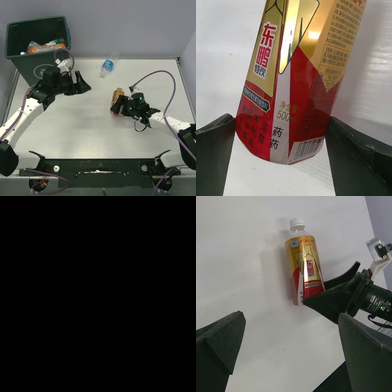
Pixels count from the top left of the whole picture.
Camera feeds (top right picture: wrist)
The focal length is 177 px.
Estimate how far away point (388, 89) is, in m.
0.16
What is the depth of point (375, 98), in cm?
16.5
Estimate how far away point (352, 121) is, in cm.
17.7
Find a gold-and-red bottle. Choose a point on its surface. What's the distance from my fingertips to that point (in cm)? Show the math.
Where the fingertips would meet: at (280, 118), depth ≈ 14.9 cm
Gold-and-red bottle: at (295, 69), depth ≈ 10.5 cm
Forward = object depth − fingertip depth = 10.5 − 14.9 = -4.4 cm
Right of the fingertips ≈ 1.0 cm
Down from the fingertips ≈ -3.5 cm
Straight-line distance = √(forward² + right² + down²) = √((-4.4)² + 1.0² + (-3.5)²) = 5.7 cm
